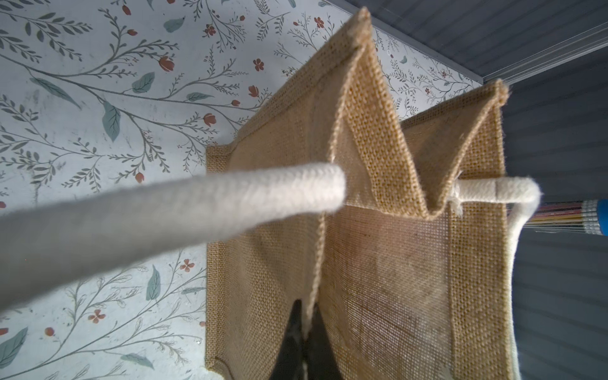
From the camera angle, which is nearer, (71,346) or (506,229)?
(506,229)

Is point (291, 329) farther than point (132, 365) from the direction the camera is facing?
No

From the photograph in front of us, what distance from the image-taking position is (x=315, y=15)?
1.195ft

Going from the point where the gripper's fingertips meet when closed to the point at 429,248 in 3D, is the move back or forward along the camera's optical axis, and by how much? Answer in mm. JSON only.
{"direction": "forward", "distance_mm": 60}

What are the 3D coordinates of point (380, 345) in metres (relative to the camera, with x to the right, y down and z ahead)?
(0.063, 0.119, 0.173)

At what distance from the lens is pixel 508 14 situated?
0.444 meters

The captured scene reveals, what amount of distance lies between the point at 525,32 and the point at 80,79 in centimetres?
82.2

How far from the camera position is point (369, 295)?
0.622 feet

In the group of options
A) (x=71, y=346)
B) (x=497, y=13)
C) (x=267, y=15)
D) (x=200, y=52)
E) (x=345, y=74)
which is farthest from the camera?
(x=497, y=13)

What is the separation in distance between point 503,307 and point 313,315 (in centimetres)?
12.0

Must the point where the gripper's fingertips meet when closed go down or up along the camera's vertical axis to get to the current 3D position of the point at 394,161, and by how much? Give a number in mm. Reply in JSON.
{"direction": "up", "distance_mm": 61}

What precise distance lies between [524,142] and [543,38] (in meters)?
0.237

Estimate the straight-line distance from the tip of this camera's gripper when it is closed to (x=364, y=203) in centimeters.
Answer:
5.5

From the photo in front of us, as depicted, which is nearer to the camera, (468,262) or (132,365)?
(468,262)

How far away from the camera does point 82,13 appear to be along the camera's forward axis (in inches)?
8.86

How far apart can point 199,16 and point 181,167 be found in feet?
0.620

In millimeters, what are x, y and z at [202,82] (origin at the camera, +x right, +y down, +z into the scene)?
(-130, -131, 275)

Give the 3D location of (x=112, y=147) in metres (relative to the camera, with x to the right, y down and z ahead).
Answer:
(-0.206, -0.043, 0.230)

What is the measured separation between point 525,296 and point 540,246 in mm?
140

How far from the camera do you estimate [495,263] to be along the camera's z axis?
0.128 meters

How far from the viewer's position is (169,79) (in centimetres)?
25.8

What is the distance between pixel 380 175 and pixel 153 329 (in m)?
0.289

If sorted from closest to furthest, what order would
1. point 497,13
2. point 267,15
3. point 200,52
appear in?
point 200,52
point 267,15
point 497,13

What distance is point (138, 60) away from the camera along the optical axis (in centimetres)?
24.5

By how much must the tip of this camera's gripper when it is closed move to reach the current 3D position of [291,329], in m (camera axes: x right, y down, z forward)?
(-0.004, -0.004, -0.020)

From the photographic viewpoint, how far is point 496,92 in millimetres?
109

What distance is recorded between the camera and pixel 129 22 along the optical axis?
24.3 centimetres
